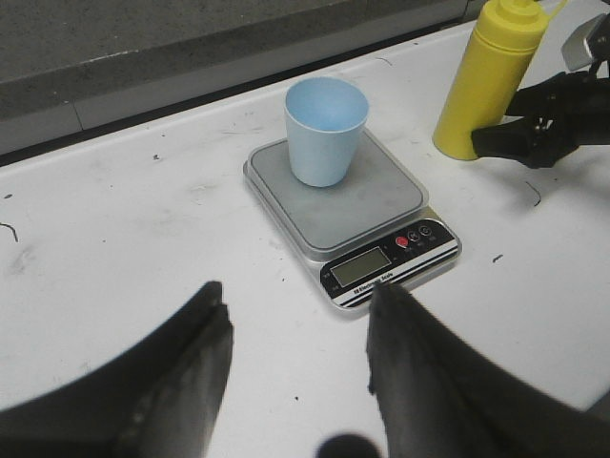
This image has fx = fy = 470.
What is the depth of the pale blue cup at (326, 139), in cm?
43.1
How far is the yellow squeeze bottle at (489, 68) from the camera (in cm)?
46.2
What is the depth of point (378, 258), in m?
0.425
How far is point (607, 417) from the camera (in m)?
0.370
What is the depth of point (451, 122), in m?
0.522
